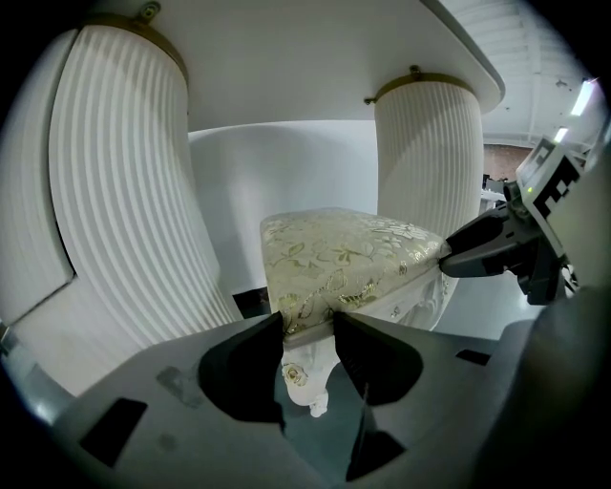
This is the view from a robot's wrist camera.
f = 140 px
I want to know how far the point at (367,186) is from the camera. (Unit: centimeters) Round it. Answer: Roughly 63 centimeters.
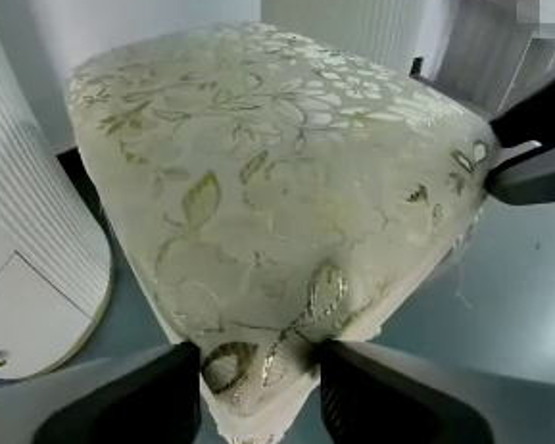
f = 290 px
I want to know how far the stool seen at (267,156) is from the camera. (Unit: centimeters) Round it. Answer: Roughly 12 centimeters.
